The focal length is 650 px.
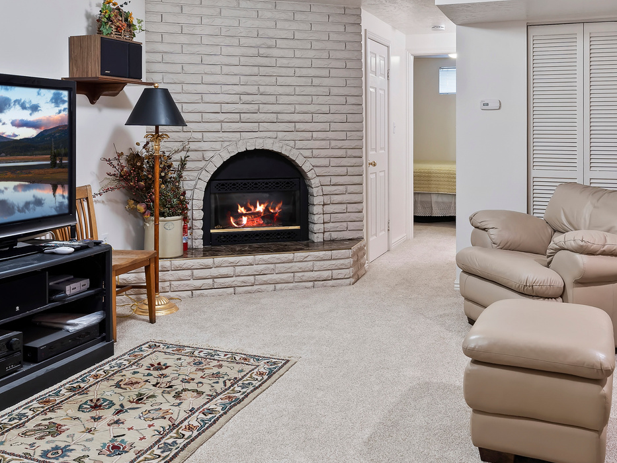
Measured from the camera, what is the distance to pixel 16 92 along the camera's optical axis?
11.1 ft

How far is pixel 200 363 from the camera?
366 centimetres

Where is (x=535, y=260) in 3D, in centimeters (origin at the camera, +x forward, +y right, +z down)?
(417, 142, 16)

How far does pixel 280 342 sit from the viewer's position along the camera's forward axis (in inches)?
159

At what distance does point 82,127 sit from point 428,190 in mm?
5516

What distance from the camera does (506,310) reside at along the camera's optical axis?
2822 millimetres

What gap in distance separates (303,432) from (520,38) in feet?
12.0

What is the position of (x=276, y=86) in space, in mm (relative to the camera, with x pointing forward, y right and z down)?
(5551, -278, -1269)

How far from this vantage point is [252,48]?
213 inches

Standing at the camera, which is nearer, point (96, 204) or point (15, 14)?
point (15, 14)

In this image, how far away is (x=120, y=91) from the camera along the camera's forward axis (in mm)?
4868

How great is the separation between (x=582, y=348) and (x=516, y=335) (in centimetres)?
23

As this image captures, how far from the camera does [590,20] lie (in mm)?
4910

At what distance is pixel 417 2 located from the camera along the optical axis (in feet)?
18.0

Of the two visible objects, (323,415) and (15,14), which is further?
(15,14)

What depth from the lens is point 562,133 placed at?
5131 millimetres

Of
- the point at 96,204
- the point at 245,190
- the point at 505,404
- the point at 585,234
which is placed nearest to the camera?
the point at 505,404

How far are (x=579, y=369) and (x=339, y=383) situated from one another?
1333mm

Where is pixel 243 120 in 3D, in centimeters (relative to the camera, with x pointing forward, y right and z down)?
(550, -56, -96)

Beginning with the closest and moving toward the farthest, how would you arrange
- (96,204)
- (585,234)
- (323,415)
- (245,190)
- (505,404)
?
(505,404), (323,415), (585,234), (96,204), (245,190)

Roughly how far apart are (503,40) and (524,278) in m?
2.22

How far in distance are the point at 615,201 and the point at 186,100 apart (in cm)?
330

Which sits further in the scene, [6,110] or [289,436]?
[6,110]
